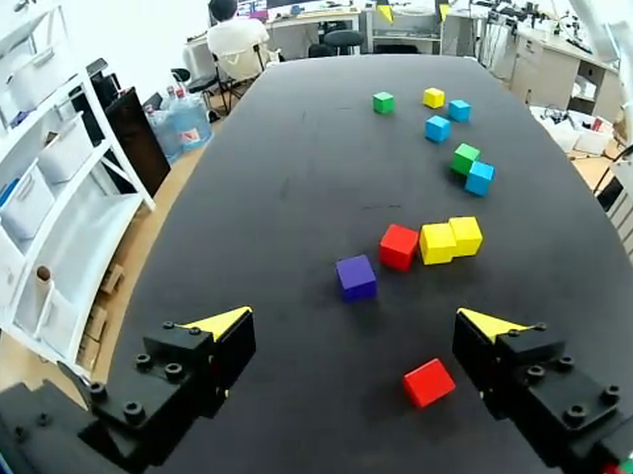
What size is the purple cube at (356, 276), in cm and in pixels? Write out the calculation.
Physical size ≈ 3.9 cm
Opposite edges: (352, 258), (362, 298)
Size in pixels = √((362 - 352)² + (298 - 258)²) = 41 px
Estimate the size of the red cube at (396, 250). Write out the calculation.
Physical size ≈ 4.1 cm
Opposite edges: (391, 267), (404, 228)
Size in pixels = √((404 - 391)² + (267 - 228)²) = 41 px
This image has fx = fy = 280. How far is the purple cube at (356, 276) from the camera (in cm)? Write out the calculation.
Distance from the camera = focal length × physical size / size in pixels = 280 × 3.9 / 41 = 26.6 cm
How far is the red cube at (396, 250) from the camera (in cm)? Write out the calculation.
Distance from the camera = focal length × physical size / size in pixels = 280 × 4.1 / 41 = 28.0 cm
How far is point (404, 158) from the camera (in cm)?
40.5
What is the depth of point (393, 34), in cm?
236.7
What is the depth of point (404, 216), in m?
0.33
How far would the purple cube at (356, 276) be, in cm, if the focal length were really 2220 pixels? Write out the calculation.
Distance from the camera = focal length × physical size / size in pixels = 2220 × 3.9 / 41 = 211.2 cm
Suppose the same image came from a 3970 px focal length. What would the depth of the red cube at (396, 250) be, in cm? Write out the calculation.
Distance from the camera = focal length × physical size / size in pixels = 3970 × 4.1 / 41 = 397.0 cm
